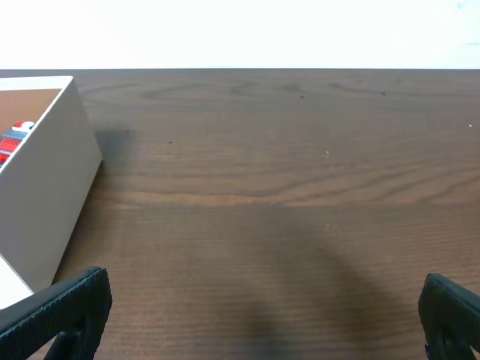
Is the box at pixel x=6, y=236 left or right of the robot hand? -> Left.
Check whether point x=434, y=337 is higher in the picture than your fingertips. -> No.
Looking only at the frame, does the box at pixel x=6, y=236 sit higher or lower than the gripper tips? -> Higher.
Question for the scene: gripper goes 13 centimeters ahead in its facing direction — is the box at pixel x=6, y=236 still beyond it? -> No.
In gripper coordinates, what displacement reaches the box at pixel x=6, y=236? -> Left: 16.3 centimeters / down: 4.8 centimeters / forward: 9.9 centimeters.
